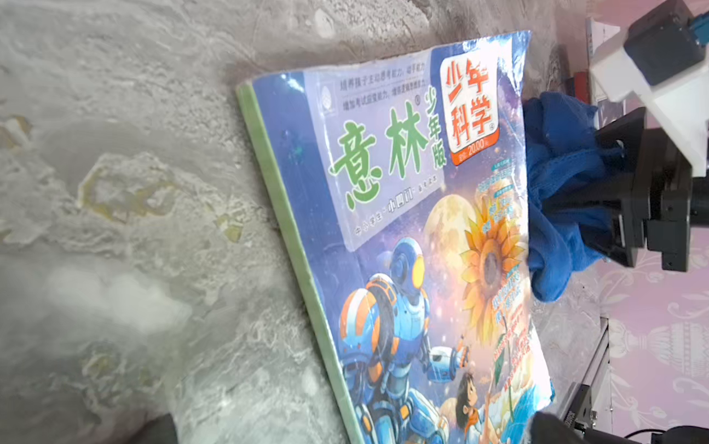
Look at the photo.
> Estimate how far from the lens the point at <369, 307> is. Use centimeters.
Roughly 14.6 centimeters.
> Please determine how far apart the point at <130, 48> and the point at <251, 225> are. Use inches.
Roughly 2.2 inches.
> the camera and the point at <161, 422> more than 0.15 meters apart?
No.
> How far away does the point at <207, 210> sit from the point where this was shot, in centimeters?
Roughly 10.9 centimeters.
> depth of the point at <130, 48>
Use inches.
Roughly 3.8 inches.
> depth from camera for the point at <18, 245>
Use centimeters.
Roughly 7.8 centimeters.
